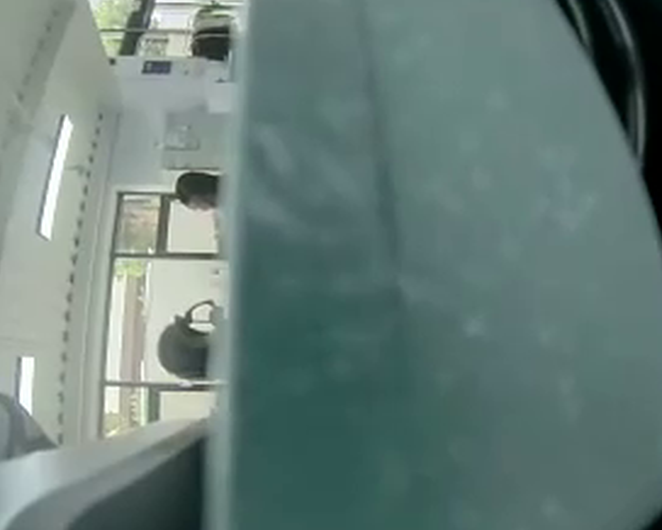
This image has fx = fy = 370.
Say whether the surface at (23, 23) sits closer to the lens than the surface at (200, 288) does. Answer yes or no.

Yes.

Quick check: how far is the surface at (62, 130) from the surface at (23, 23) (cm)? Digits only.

110

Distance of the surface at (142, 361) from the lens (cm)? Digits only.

411

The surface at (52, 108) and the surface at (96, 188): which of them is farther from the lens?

surface at (96, 188)

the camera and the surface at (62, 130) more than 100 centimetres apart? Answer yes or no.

Yes.

